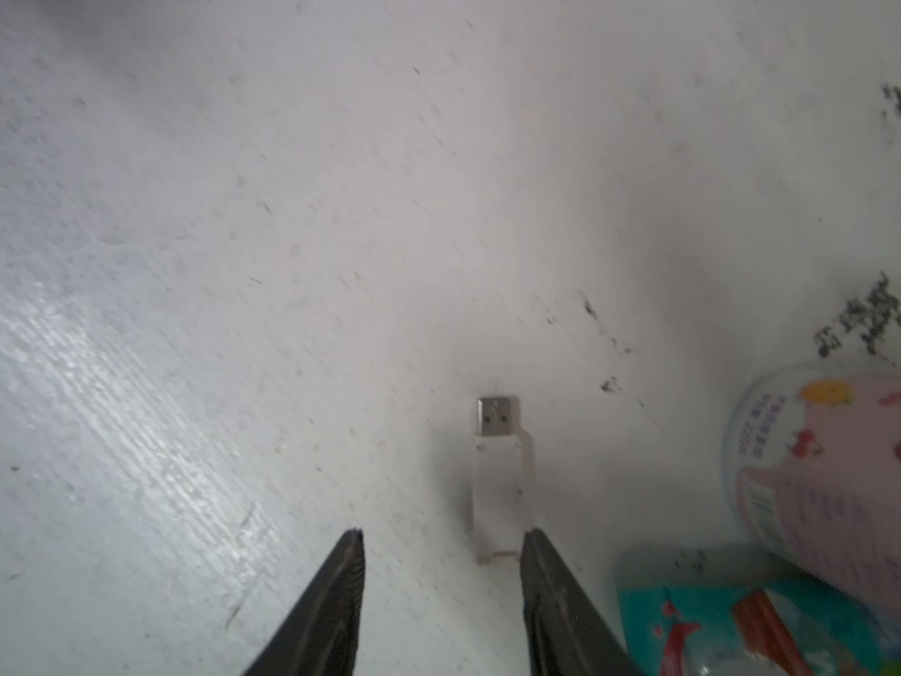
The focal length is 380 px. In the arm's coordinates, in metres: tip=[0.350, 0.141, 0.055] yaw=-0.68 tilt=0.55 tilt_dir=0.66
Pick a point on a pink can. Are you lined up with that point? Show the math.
Pink can: at (855, 485)
Where the gripper would land: (429, 494)
Gap right in the picture ~ 0.124 m
Gap up in the picture ~ 0.010 m
Picture right, in the arm's axes = (cos(yaw), sin(yaw)) = (cos(-0.68), sin(-0.68)) = (0.778, -0.629)
Picture up, in the arm's axes = (-sin(yaw), cos(yaw)) = (0.629, 0.778)
Move = gap right * picture right + gap up * picture up = 0.124 * (0.778, -0.629) + 0.010 * (0.629, 0.778) = (0.103, -0.070) m
New position = tip + move = (0.350, 0.141) + (0.103, -0.070) = (0.453, 0.071) m
Length of the move = sqrt(0.103**2 + (-0.070)**2) = 0.125 m
Lined up (within 0.02 m)? 0.125 >= 0.02, so no
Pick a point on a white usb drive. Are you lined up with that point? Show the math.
White usb drive: at (500, 490)
Where the gripper would land: (429, 494)
Gap right in the picture ~ 0.026 m
Gap up in the picture ~ 0.002 m
Picture right, in the arm's axes = (cos(yaw), sin(yaw)) = (cos(-0.68), sin(-0.68)) = (0.778, -0.629)
Picture up, in the arm's axes = (-sin(yaw), cos(yaw)) = (0.629, 0.778)
Move = gap right * picture right + gap up * picture up = 0.026 * (0.778, -0.629) + 0.002 * (0.629, 0.778) = (0.021, -0.015) m
New position = tip + move = (0.350, 0.141) + (0.021, -0.015) = (0.371, 0.126) m
Length of the move = sqrt(0.021**2 + (-0.015)**2) = 0.026 m
Lined up (within 0.02 m)? 0.026 >= 0.02, so no
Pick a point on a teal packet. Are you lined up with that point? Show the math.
Teal packet: at (755, 620)
Where the gripper would land: (429, 494)
Gap right in the picture ~ 0.113 m
Gap up in the picture ~ -0.040 m
Picture right, in the arm's axes = (cos(yaw), sin(yaw)) = (cos(-0.68), sin(-0.68)) = (0.778, -0.629)
Picture up, in the arm's axes = (-sin(yaw), cos(yaw)) = (0.629, 0.778)
Move = gap right * picture right + gap up * picture up = 0.113 * (0.778, -0.629) + (-0.040) * (0.629, 0.778) = (0.063, -0.102) m
New position = tip + move = (0.350, 0.141) + (0.063, -0.102) = (0.413, 0.039) m
Length of the move = sqrt(0.063**2 + (-0.102)**2) = 0.120 m
Lined up (within 0.02 m)? 0.120 >= 0.02, so no
